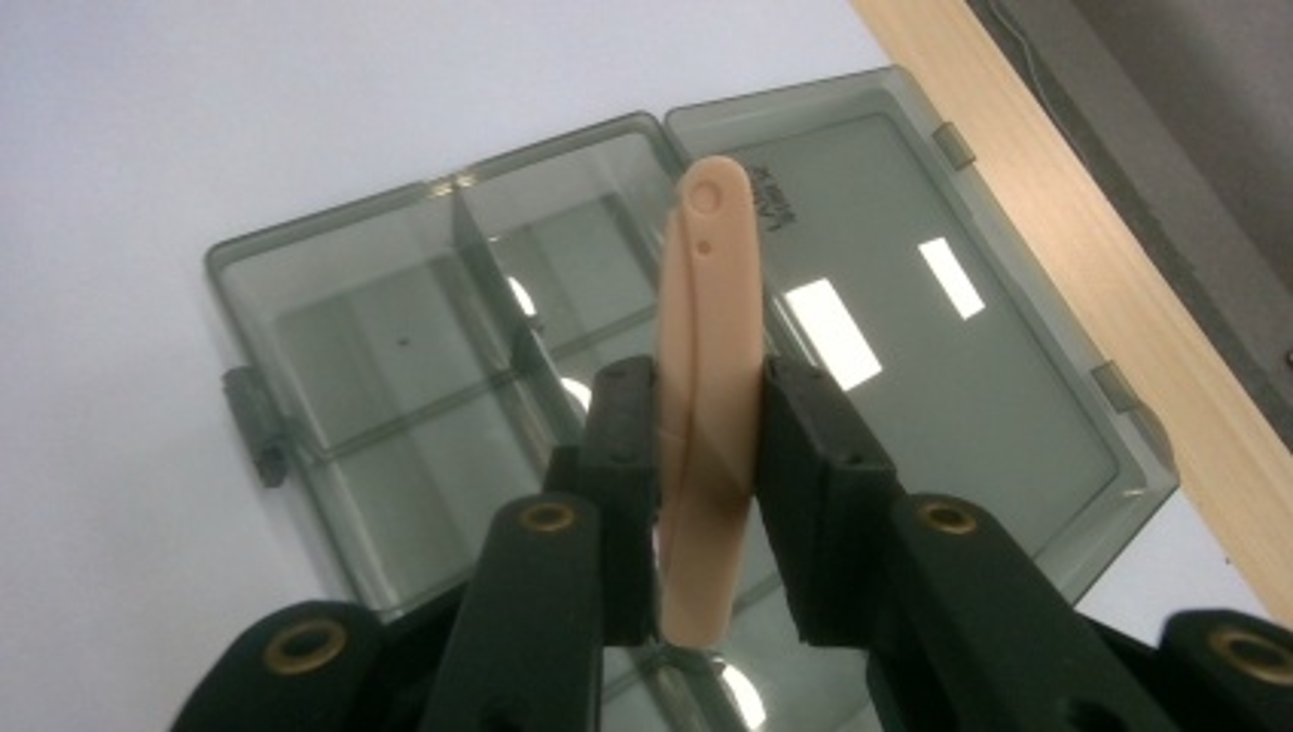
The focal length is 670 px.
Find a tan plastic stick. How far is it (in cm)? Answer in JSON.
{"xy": [712, 294], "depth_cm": 8.1}
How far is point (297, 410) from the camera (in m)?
0.190
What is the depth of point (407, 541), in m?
0.186
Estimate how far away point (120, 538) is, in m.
0.170
